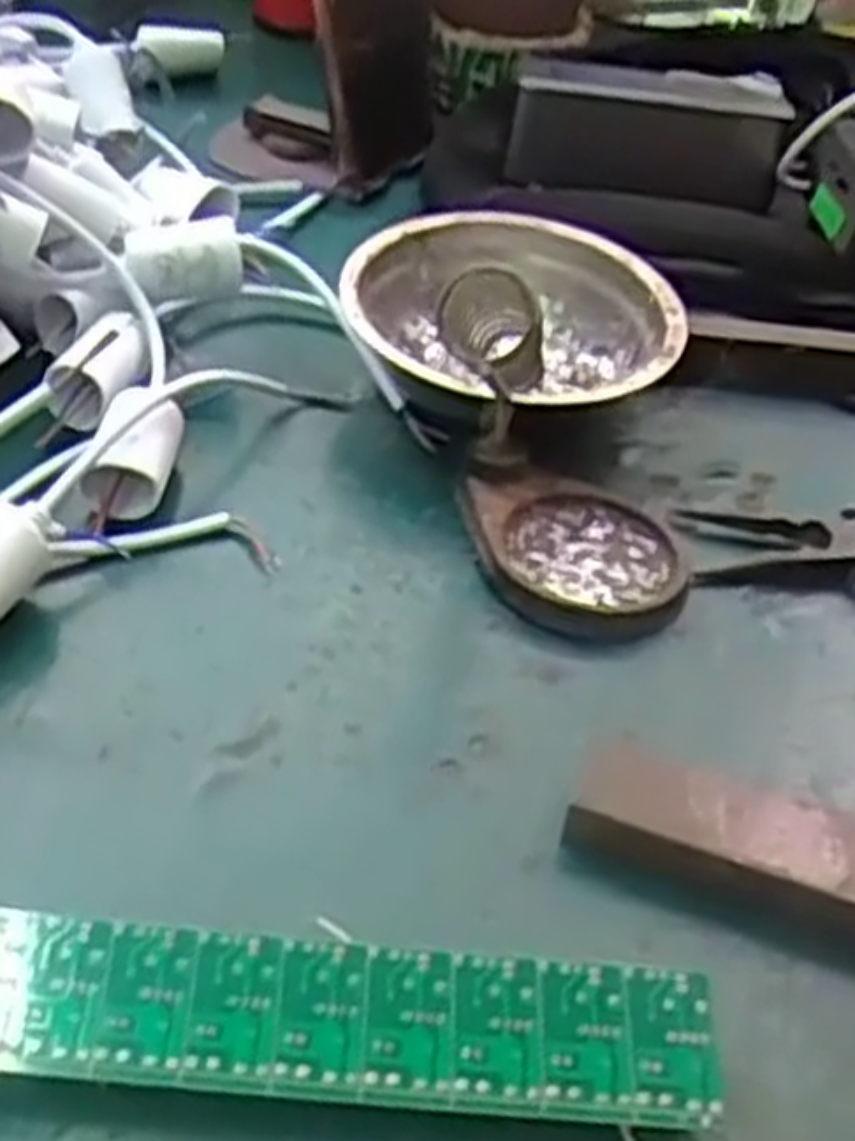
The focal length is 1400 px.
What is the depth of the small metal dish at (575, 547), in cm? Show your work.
Endpoints: (459, 496), (689, 587)
Actual size ≈ 8.3 cm
Apparent size = sqrt((689 - 459)^2 + (587 - 496)^2) = 247 px
Depth = focal length * actual size / apparent size = 1400 * 8.3 / 247 = 47.0 cm
